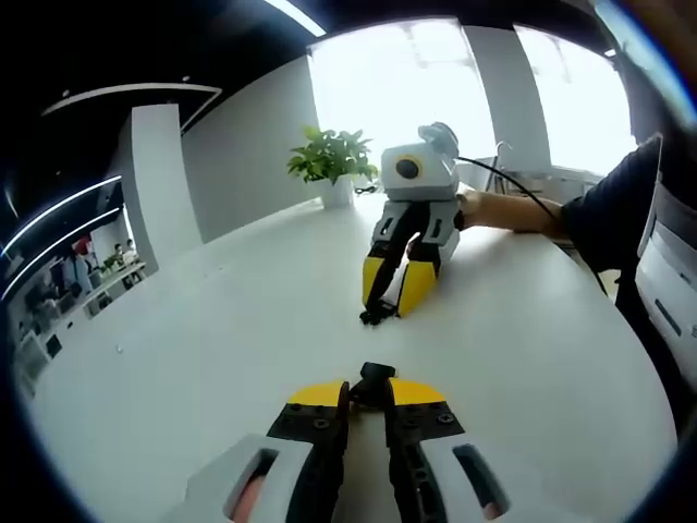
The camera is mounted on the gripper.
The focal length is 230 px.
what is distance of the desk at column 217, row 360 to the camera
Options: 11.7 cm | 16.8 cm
16.8 cm
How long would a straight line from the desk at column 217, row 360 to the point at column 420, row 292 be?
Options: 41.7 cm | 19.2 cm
19.2 cm
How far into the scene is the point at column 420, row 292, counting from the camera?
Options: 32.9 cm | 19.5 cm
19.5 cm
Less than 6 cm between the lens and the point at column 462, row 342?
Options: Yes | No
No
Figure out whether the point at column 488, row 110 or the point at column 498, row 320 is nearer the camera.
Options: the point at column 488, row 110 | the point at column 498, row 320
the point at column 498, row 320
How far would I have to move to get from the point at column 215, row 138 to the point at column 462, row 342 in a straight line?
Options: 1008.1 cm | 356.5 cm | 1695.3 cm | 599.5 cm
356.5 cm
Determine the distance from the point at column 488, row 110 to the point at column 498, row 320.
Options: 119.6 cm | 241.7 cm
241.7 cm
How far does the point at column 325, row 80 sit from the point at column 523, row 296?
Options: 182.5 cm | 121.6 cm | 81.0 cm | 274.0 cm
274.0 cm
